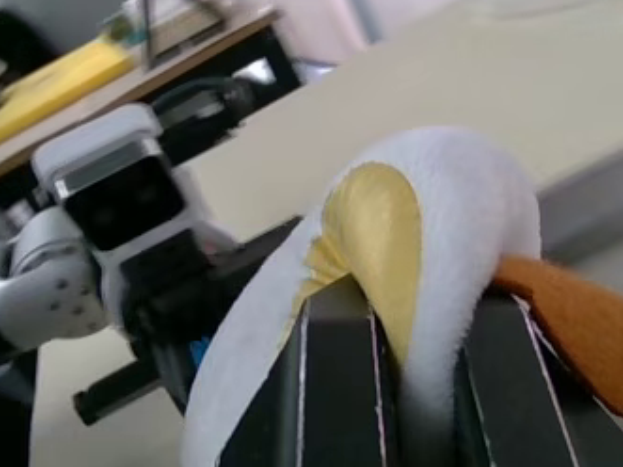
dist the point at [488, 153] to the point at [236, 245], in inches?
It's about 8.7 inches.
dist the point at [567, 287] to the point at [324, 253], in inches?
It's about 1.5 inches.
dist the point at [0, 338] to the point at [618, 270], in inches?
It's about 11.4 inches.
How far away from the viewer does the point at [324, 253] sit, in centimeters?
Depth: 10.3 centimeters.
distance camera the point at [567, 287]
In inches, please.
The point at [567, 287] sits about 3.0 inches away.
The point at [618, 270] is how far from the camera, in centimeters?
32.0 centimeters from the camera.
